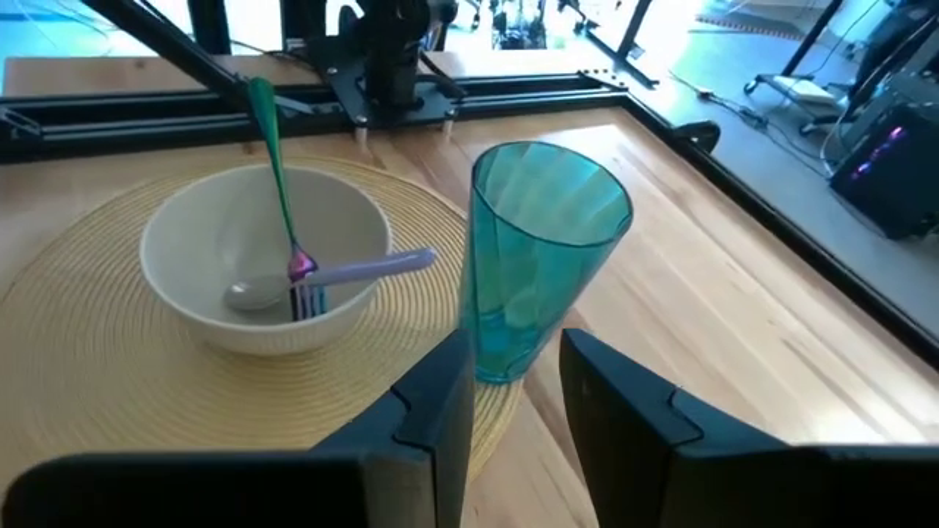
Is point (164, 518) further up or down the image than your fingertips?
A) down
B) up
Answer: A
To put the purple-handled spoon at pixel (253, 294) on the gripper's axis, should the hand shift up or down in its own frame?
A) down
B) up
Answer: A
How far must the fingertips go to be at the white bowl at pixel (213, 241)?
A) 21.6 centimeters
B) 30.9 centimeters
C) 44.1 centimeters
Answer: B
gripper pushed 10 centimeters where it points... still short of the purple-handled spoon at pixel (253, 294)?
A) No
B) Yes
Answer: B
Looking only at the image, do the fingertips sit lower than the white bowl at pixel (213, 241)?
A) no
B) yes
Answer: B
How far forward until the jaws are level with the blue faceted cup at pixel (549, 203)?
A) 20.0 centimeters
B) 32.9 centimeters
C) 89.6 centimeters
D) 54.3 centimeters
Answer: A
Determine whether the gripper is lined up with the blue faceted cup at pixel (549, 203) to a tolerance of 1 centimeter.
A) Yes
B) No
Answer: B
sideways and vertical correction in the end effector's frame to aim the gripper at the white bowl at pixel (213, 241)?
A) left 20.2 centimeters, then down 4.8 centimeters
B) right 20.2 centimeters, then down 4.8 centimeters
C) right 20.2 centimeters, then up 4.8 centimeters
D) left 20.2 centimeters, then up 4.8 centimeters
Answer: A
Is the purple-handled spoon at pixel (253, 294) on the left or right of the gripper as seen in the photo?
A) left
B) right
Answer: A
